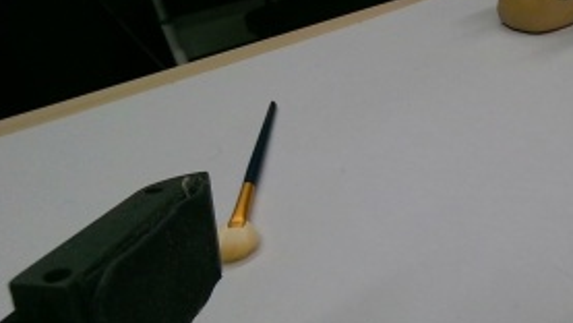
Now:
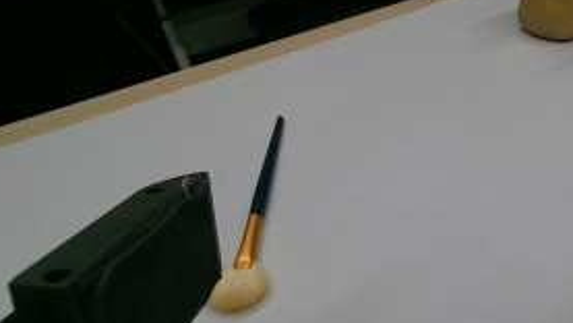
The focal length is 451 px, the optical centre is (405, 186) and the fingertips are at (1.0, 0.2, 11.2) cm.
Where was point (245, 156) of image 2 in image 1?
[239, 138]
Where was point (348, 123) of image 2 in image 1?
[336, 107]
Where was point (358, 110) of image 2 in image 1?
[346, 97]
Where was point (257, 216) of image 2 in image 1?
[251, 184]
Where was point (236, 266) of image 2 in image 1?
[230, 225]
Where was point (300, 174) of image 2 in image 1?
[291, 151]
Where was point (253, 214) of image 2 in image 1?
[246, 182]
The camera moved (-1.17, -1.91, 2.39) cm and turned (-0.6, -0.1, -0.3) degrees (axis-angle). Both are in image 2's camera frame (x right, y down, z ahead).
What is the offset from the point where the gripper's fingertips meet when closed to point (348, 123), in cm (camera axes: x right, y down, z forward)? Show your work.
Match in image 1: (336, 107)
Lens distortion: small
Corrected for the turn = (336, 107) rotated by (0.6, 0.1, 0.3) degrees = (337, 102)
Shift in y = 102 - 123 = -21 px
Pixels from centre = 102 - 186 = -84 px
Depth = (focal length · move down - pixels from centre · move ahead) / shift = (451 · (-1.91) - (-84) · 2.39) / (-21) = (-861.41 - (-200.76)) / (-21) = -660.65 / (-21) = 31.5 cm
Right of the camera = (x - centre x) · depth / focal length = (348 - 405) · 31.5 / 451 = -4.0 cm
Down from the camera = (y - centre y) · depth / focal length = (123 - 186) · 31.5 / 451 = -4.4 cm
Offset = (right, down, depth) - fingertips = (-4.0, -4.4, 31.5) - (1.0, 0.2, 11.2) = (-5.0, -4.6, 20.3) cm
Between the fingers? no
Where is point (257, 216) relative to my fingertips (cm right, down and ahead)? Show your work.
Match in image 1: (251, 184)
Lens distortion: small
Corrected for the turn = (251, 184) rotated by (0.6, 0.1, 0.3) degrees = (252, 178)
Shift in y = 178 - 216 = -38 px
Pixels from centre = 178 - 186 = -8 px
Depth = (focal length · move down - pixels from centre · move ahead) / shift = (451 · (-1.91) - (-8) · 2.39) / (-38) = (-861.41 - (-19.12)) / (-38) = -842.29 / (-38) = 22.2 cm
Right of the camera = (x - centre x) · depth / focal length = (257 - 405) · 22.2 / 451 = -7.3 cm
Down from the camera = (y - centre y) · depth / focal length = (216 - 186) · 22.2 / 451 = 1.5 cm
Offset = (right, down, depth) - fingertips = (-7.3, 1.5, 22.2) - (1.0, 0.2, 11.2) = (-8.3, 1.3, 11.0) cm
Between the fingers? no
